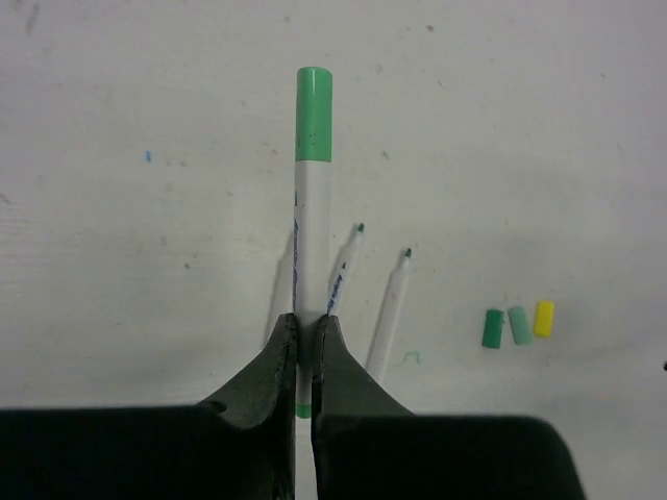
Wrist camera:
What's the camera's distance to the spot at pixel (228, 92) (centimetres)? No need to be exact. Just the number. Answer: 25
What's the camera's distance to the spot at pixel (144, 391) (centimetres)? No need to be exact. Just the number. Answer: 21
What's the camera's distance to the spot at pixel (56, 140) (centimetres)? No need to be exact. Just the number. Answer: 21
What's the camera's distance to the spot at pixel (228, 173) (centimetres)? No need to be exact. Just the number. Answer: 24
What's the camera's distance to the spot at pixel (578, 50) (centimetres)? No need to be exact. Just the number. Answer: 43
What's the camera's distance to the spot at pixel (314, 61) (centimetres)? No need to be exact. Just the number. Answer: 28
